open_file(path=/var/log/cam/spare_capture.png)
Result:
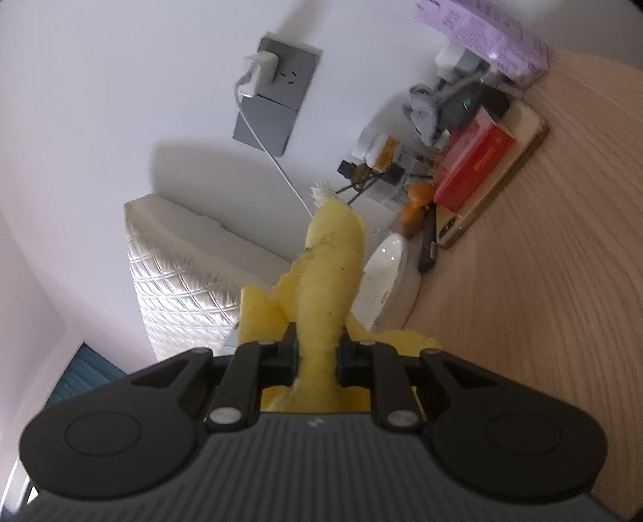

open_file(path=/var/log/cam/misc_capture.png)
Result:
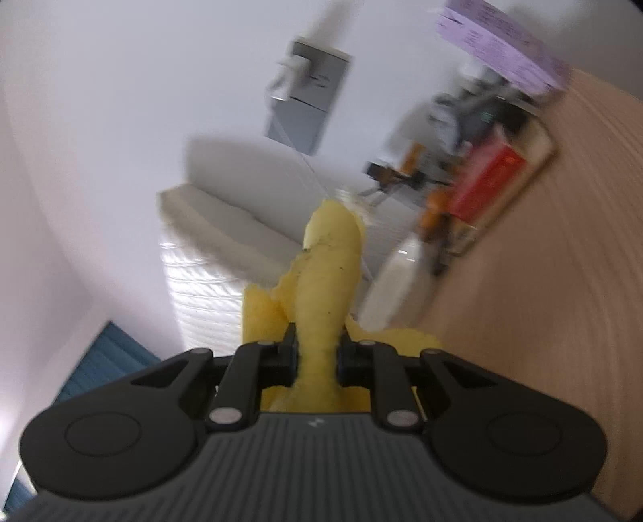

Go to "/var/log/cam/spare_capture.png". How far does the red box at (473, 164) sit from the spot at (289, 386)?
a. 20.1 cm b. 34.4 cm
a
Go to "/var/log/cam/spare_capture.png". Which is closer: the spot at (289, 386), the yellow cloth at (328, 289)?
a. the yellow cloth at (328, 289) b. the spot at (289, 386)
b
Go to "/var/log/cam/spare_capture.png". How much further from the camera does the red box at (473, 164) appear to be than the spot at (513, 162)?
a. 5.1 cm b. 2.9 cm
b
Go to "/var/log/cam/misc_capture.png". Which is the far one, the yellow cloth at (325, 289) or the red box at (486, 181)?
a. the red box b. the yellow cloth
a
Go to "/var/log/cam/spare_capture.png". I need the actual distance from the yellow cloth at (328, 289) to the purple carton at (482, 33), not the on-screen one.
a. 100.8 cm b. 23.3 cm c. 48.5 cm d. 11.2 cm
b
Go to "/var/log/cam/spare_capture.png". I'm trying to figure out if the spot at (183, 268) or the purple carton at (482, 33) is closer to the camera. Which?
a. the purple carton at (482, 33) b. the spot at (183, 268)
a
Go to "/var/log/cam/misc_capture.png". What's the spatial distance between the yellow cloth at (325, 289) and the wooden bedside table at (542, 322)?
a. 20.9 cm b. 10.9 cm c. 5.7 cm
b
